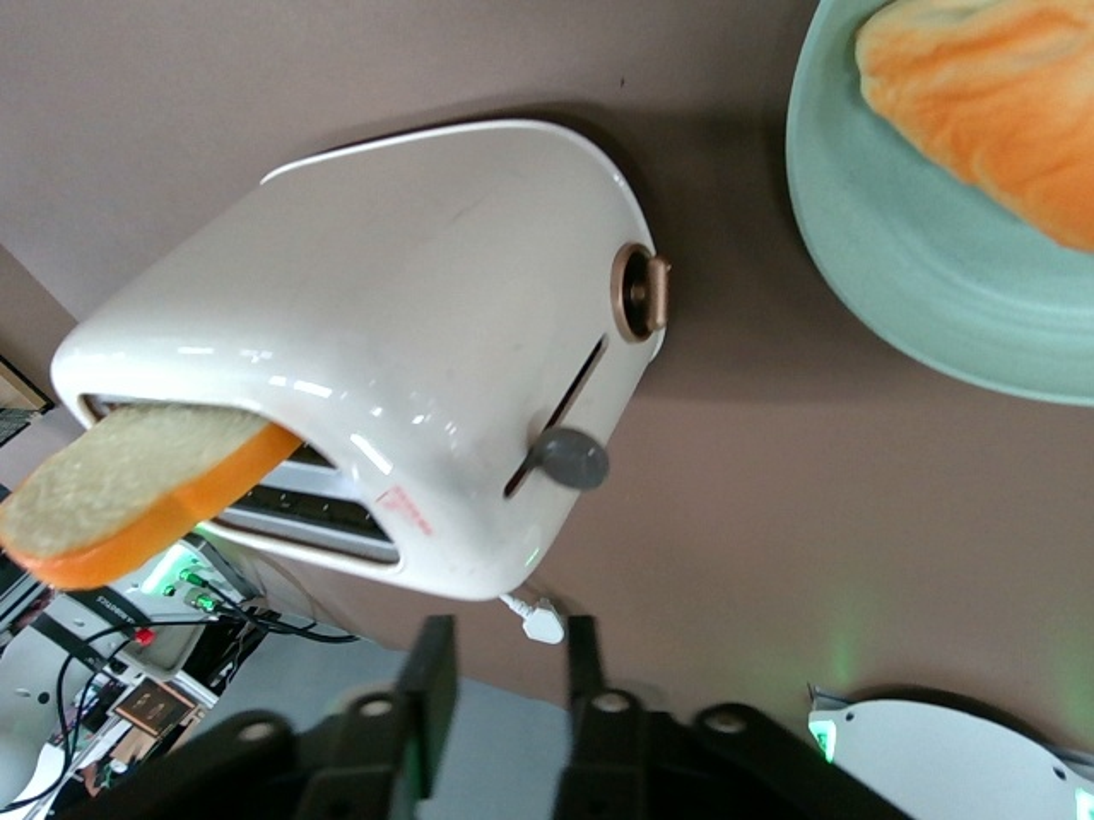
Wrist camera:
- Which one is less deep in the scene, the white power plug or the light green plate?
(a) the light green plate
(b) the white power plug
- a
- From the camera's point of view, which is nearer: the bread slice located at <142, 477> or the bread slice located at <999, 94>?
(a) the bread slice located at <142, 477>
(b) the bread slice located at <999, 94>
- b
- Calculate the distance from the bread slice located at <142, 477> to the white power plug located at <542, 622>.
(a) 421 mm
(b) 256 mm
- a
